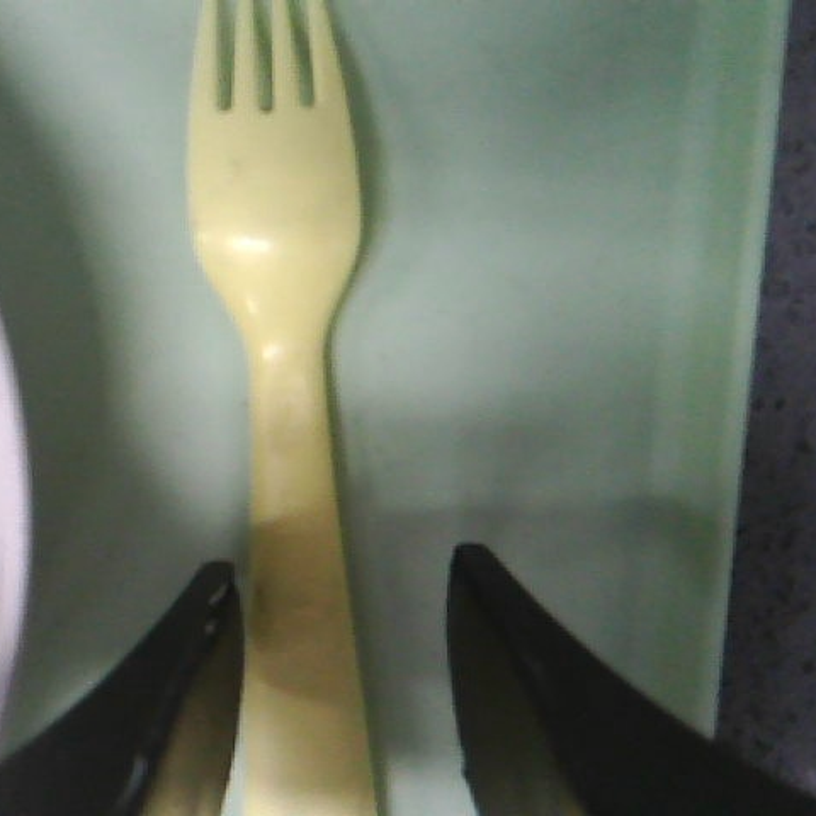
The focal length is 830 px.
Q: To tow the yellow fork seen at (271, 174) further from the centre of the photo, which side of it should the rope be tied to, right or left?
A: Left.
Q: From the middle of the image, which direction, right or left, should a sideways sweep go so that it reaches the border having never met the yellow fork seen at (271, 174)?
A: Right.
